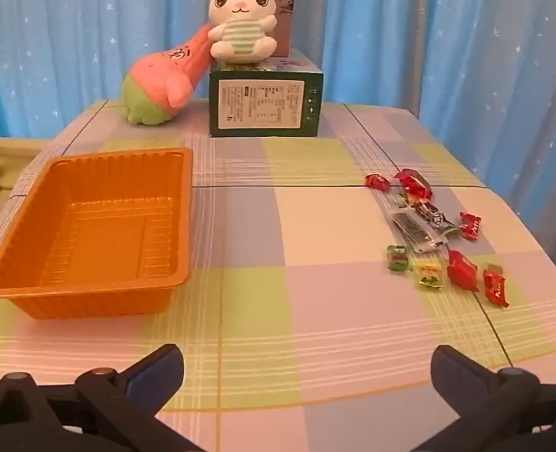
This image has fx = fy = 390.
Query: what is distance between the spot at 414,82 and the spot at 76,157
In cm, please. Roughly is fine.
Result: 79
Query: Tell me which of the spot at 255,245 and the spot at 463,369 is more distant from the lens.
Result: spot at 255,245
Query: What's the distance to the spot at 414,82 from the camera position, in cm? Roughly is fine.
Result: 90
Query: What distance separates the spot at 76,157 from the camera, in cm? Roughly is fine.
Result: 50
